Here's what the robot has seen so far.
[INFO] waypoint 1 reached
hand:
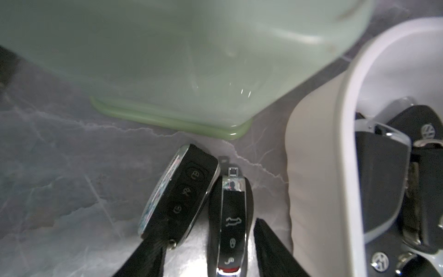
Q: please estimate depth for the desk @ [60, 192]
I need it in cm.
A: 11.0
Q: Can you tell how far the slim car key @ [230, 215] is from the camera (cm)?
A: 10.3
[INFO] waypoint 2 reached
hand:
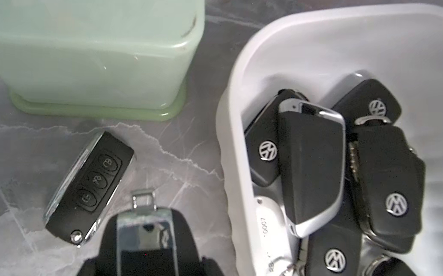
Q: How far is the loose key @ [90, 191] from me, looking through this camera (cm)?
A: 16.3
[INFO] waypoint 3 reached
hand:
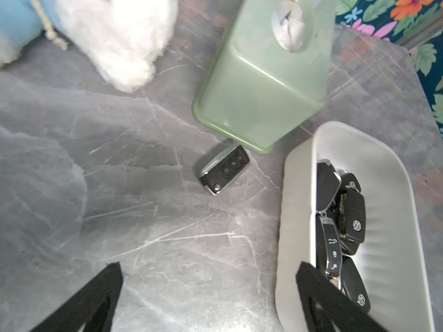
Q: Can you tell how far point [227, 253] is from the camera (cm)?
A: 20.7
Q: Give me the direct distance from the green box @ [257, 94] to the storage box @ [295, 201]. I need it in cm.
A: 11.8
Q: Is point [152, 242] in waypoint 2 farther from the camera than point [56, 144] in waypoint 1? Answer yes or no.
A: no
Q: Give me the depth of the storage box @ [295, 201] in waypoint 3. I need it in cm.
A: 21.5
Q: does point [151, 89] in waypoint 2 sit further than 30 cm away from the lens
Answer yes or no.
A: no
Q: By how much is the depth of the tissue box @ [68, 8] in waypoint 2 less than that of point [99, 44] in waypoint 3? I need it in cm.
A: 7.8
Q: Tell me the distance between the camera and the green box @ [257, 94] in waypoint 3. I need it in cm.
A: 17.6
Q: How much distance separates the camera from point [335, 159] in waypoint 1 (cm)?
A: 6.7
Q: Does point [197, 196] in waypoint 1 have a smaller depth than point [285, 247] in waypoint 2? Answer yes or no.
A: yes
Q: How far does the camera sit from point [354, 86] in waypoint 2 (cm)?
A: 23.4
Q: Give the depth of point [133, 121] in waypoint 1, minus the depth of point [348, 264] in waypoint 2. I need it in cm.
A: -8.9
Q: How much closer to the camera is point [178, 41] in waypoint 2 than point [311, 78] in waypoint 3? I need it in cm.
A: 7.5
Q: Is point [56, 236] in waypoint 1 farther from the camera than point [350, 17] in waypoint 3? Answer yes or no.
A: no
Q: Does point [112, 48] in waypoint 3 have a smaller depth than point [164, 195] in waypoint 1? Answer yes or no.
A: no
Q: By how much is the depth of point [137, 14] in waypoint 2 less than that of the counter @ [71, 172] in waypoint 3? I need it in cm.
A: 7.1
